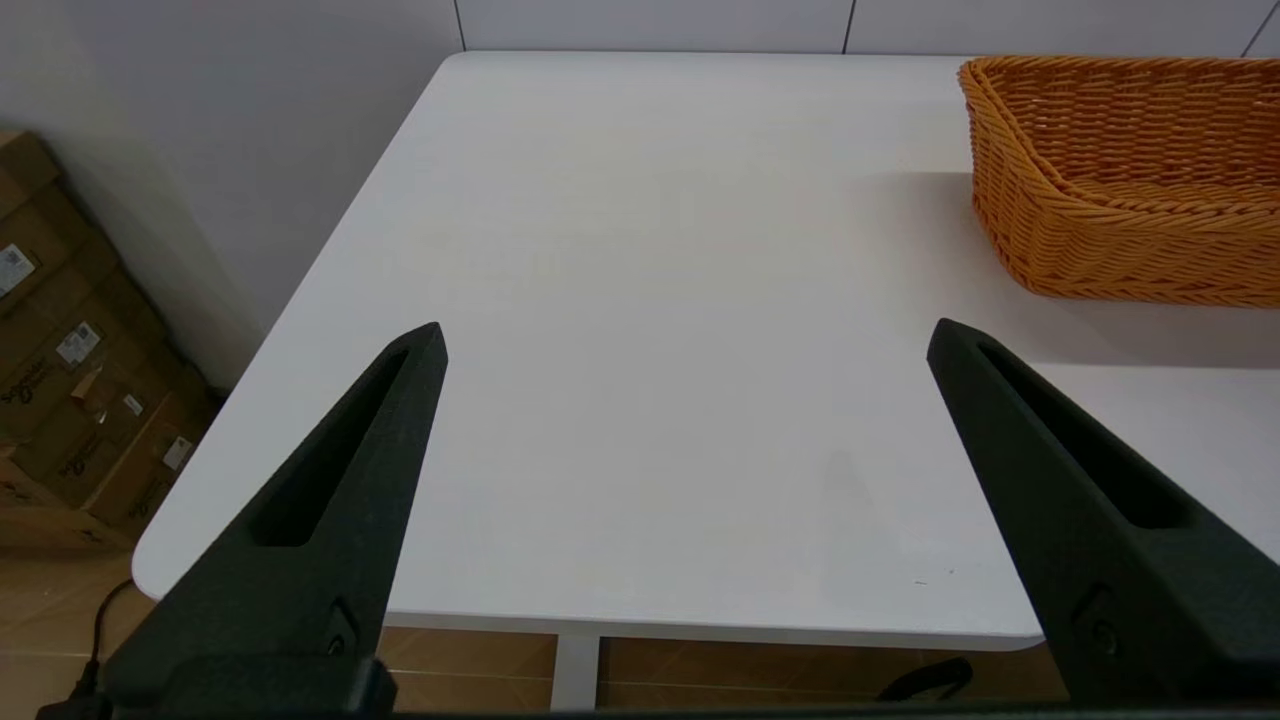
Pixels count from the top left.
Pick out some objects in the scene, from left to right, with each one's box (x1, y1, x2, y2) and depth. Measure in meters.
1. brown cardboard box: [0, 185, 92, 314], 0.811 m
2. brown cardboard box: [0, 232, 118, 378], 0.805 m
3. brown cardboard box: [0, 271, 163, 442], 0.938 m
4. brown cardboard box: [0, 393, 205, 548], 0.987 m
5. brown cardboard box: [0, 347, 172, 507], 0.888 m
6. brown wicker basket: [959, 57, 1280, 307], 0.477 m

